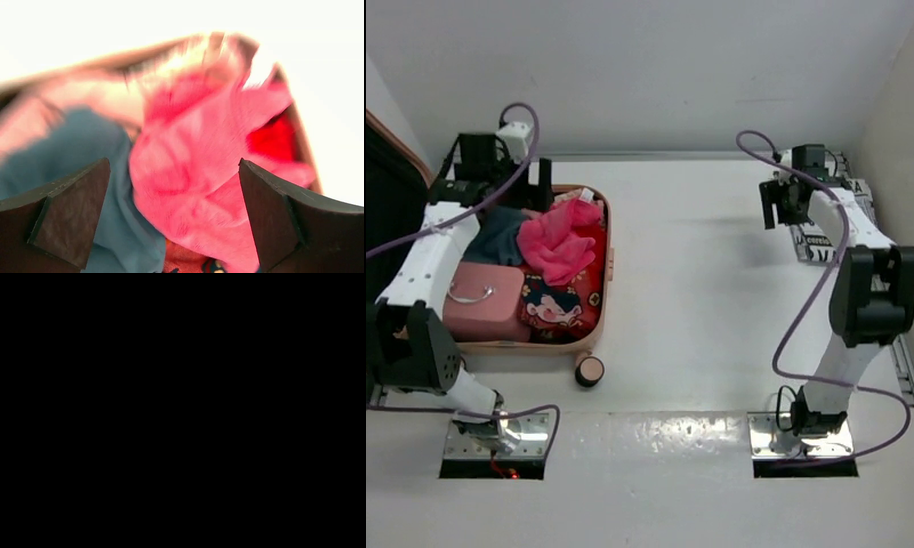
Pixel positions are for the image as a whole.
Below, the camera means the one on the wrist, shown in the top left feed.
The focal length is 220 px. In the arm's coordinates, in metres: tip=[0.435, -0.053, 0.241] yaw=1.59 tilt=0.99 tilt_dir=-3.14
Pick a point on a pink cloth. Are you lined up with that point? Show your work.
Pink cloth: pixel (204, 171)
Spot straight below the gripper: (174, 164)
Offset right in the picture ≈ 0.032 m
Offset up in the picture ≈ -0.008 m
Picture right, in the arm's axes = (cos(yaw), sin(yaw)) = (cos(1.59), sin(1.59)) = (-0.019, 1.000)
Picture up, in the arm's axes = (-sin(yaw), cos(yaw)) = (-1.000, -0.019)
Move = offset right · picture right + offset up · picture up = 0.032 · (-0.019, 1.000) + (-0.008) · (-1.000, -0.019) = (0.007, 0.032) m
New position = tip + move = (0.435, -0.053) + (0.007, 0.032) = (0.442, -0.021) m
Length of the move = √(0.007² + 0.032²) = 0.033 m
Lined up (within 0.02 m)? 0.033 ≥ 0.02, so no
